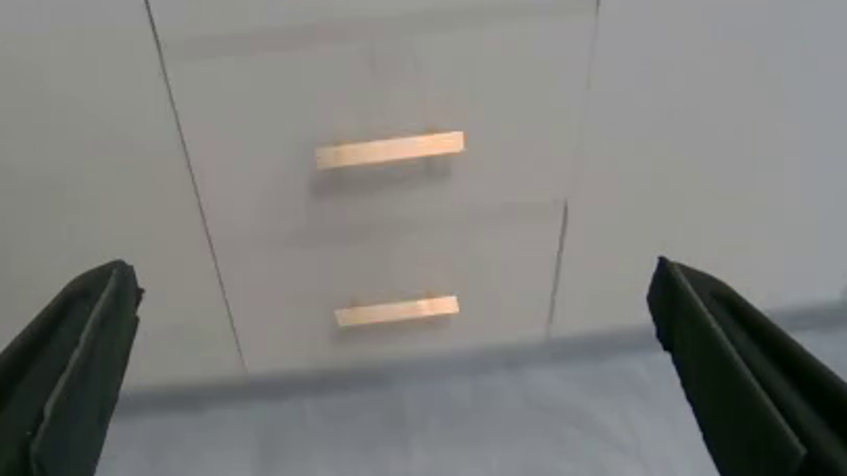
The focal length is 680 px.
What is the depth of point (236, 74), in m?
0.614
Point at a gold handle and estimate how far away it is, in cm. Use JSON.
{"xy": [384, 151], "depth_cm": 67.0}
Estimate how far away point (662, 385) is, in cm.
92.0
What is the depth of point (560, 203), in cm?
73.9
